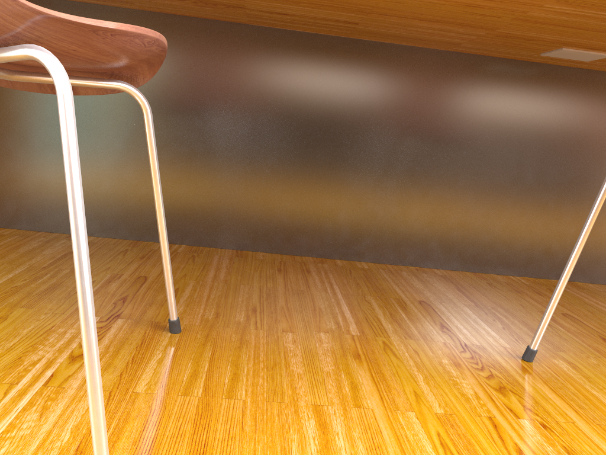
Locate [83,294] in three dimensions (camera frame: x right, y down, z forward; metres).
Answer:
(-0.18, 0.05, 0.43)

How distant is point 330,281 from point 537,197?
24.8 inches

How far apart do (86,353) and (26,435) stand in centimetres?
16

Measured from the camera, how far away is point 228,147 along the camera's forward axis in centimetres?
131

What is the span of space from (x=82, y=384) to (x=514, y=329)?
76 cm

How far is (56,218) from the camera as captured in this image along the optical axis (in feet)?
4.31

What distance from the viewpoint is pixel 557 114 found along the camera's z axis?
1.35m

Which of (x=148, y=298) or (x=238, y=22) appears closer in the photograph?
(x=148, y=298)

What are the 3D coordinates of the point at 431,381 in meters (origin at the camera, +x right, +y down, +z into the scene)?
(0.18, 0.22, 0.73)

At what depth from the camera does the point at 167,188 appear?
132 cm

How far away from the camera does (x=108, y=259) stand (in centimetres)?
114

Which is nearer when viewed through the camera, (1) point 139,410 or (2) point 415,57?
(1) point 139,410

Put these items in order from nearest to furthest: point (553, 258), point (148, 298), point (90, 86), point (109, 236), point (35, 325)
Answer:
point (90, 86), point (35, 325), point (148, 298), point (109, 236), point (553, 258)

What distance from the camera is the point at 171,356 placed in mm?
719

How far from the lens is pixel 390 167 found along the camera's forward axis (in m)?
1.35

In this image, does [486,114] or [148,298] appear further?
[486,114]

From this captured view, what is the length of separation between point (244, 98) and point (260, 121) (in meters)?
0.07

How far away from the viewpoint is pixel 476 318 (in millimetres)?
1033

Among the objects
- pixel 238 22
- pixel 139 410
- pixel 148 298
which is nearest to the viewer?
pixel 139 410

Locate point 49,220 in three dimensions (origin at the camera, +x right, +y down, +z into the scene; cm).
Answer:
(-64, -2, 132)

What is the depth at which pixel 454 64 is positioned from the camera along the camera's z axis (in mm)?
1311

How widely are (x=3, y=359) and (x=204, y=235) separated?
717 mm

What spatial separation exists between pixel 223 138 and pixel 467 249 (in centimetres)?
70
